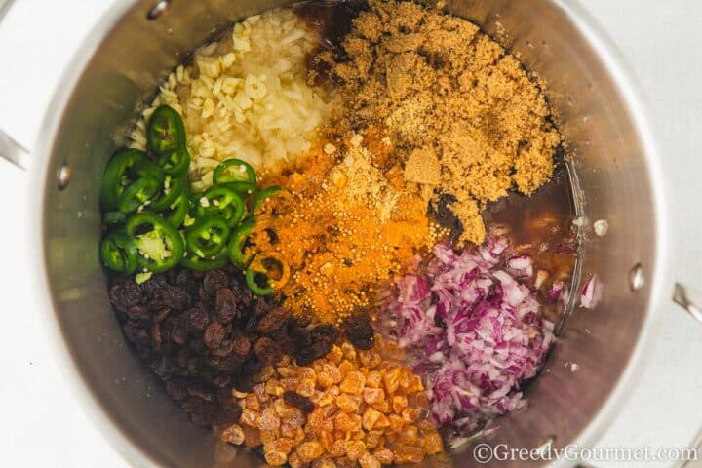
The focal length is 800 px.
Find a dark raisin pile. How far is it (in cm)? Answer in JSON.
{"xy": [211, 337], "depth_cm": 31.5}
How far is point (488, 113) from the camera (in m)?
0.322
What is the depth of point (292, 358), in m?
0.327
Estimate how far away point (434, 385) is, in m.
0.331
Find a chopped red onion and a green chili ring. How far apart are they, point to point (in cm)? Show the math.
Chopped red onion: at (471, 331), depth ≈ 32.5 cm
Green chili ring: at (155, 242), depth ≈ 32.2 cm
Offset across the image ≈ 13.2 cm
Depth offset = 32.5 - 32.2 = 0.3 cm
Straight-line distance = sqrt(offset across the image^2 + depth offset^2) = sqrt(13.2^2 + 0.3^2) = 13.2 cm
